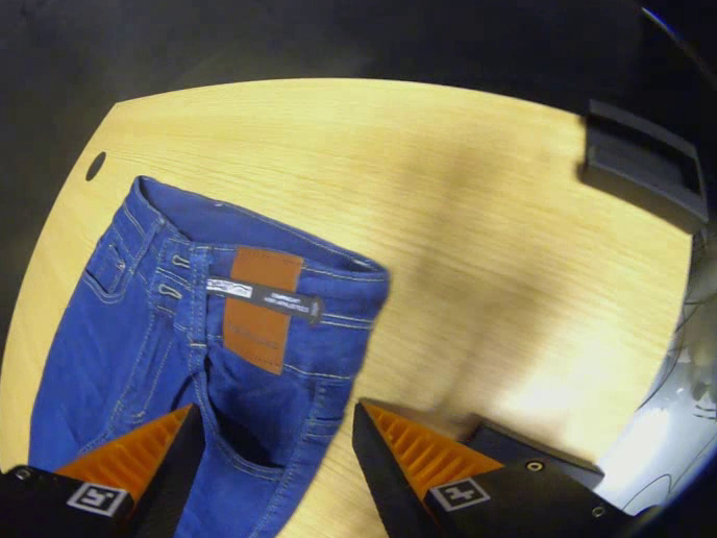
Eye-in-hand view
How far do you reckon the table at (x=486, y=224) is from the jeans at (x=142, y=360)?
Answer:
22.0 cm.
How far do you reckon point (x=342, y=193) is from the waist at (x=251, y=250)?
Answer:
6.7 cm.
How far do you reckon point (x=429, y=467) is from point (x=187, y=121)?
Answer:
35.7 cm.
How far do you reckon point (x=6, y=390) is from point (x=99, y=81)?
Answer:
68.1 cm.
How far do you reckon point (x=260, y=33) is from point (x=48, y=382)?
Answer:
70.7 cm.
Estimate depth: the waist at (x=251, y=250).
Answer:
14.4 cm.
please estimate depth for point (x=48, y=382)
Answer:
23.1 cm.
In this image, is the jeans at (x=142, y=360) over 30 cm away from the camera? Answer yes or no.
Answer:
No.
